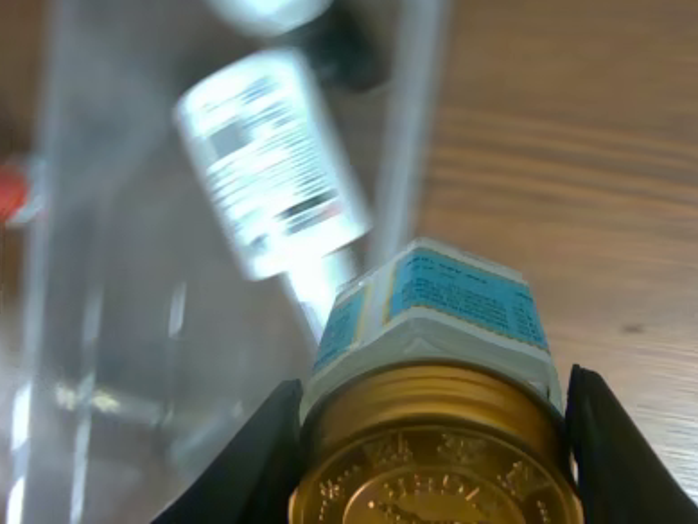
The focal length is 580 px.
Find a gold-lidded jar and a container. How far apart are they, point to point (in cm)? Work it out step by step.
Gold-lidded jar: pixel (436, 445), depth ≈ 6.6 cm
Container: pixel (165, 341), depth ≈ 31.7 cm
Gap across the image ≈ 14.2 cm
Depth gap = 31.7 - 6.6 = 25.1 cm
Straight-line distance = √(gap across the image² + depth gap²) = √(14.2² + 25.1²) = 28.8 cm
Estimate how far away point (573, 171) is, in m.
0.278
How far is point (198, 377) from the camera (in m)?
0.316
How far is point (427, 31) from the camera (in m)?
0.283
